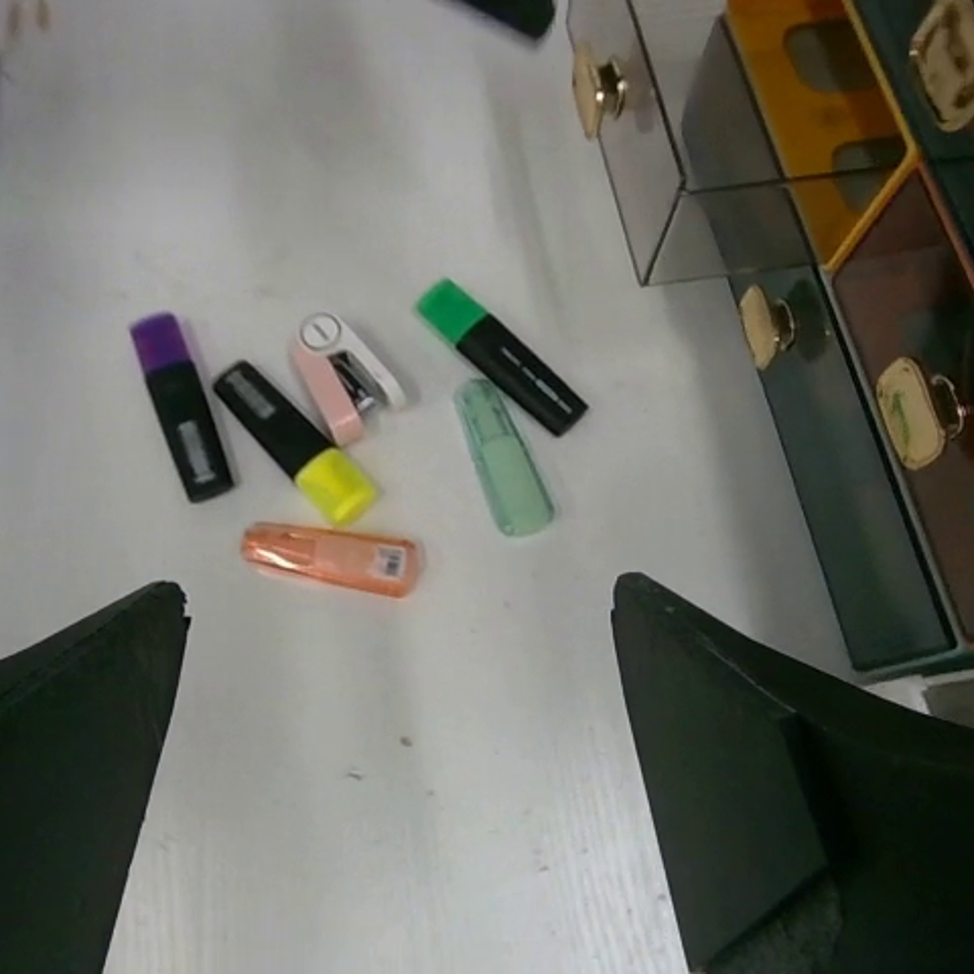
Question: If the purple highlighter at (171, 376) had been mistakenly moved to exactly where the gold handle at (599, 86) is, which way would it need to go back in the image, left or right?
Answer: left

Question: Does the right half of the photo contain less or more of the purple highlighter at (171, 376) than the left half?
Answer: less

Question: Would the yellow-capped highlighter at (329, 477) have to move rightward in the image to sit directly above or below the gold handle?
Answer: yes

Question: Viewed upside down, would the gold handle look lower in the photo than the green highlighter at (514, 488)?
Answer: yes

